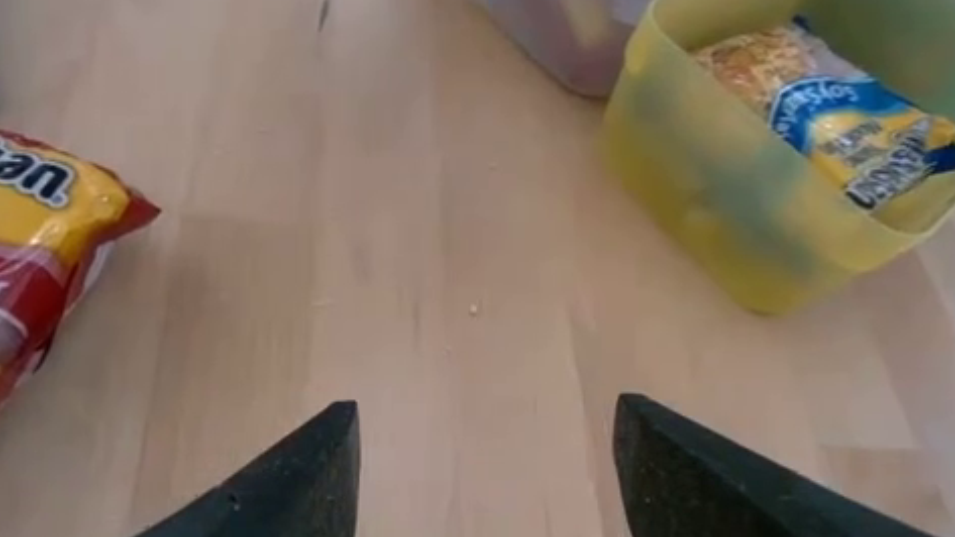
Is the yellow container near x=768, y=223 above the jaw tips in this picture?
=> Yes
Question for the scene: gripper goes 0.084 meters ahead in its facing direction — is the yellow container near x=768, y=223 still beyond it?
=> Yes
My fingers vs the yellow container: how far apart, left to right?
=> 0.113 meters to the right
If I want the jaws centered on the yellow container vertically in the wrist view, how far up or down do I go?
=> 0.008 meters up
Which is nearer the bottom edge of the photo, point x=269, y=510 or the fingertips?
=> Point x=269, y=510
